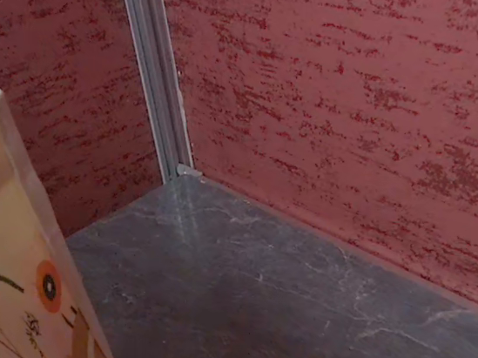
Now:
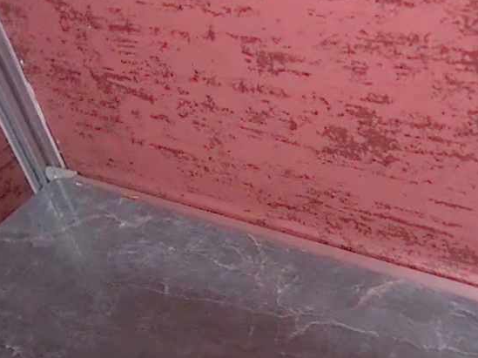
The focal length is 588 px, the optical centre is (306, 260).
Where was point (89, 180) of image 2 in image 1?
[211, 181]
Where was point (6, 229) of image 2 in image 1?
[137, 206]
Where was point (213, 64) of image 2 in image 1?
[337, 95]
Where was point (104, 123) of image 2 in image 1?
[235, 133]
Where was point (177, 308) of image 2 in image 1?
[267, 294]
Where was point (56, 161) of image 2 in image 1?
[187, 160]
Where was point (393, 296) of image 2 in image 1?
[459, 322]
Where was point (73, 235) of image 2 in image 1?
[191, 221]
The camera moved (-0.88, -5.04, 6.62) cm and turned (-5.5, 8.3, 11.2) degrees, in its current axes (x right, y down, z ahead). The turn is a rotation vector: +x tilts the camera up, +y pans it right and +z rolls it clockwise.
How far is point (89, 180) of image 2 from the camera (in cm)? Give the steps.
Same point in image 1: (211, 181)
Lens distortion: small, but non-square pixels can throw off triangulation
Estimated depth ~ 69.6 cm
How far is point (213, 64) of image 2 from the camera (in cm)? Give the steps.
Same point in image 1: (337, 95)
Lens distortion: small, but non-square pixels can throw off triangulation
Estimated depth ~ 51.4 cm
